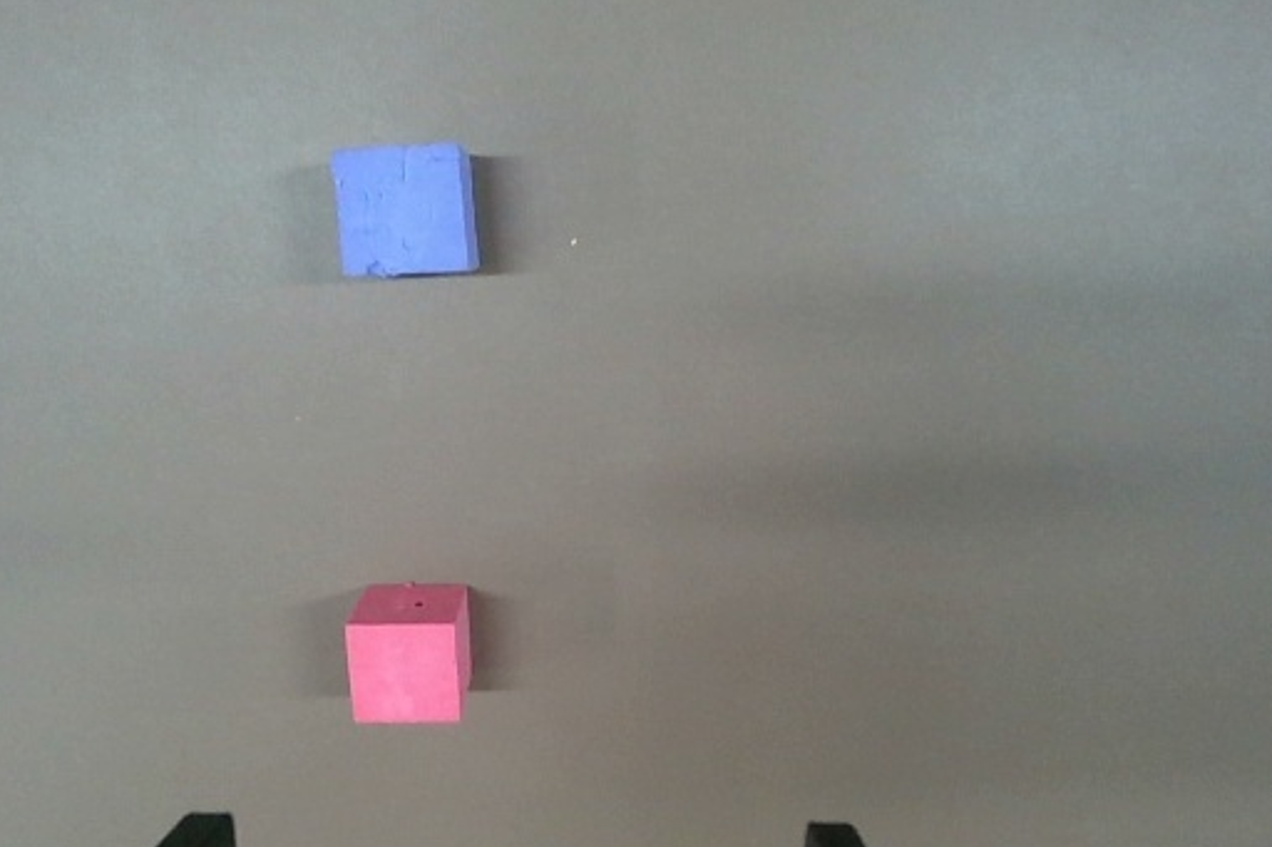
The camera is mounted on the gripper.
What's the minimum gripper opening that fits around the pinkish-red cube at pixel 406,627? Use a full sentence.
To grasp the pinkish-red cube at pixel 406,627, the gripper must open about 6.5 cm.
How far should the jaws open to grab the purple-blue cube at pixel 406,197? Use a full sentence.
Width-wise, the purple-blue cube at pixel 406,197 comes in at 6.4 cm.
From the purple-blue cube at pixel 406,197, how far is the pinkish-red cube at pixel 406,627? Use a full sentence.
The distance from the purple-blue cube at pixel 406,197 to the pinkish-red cube at pixel 406,627 is 22.2 cm.
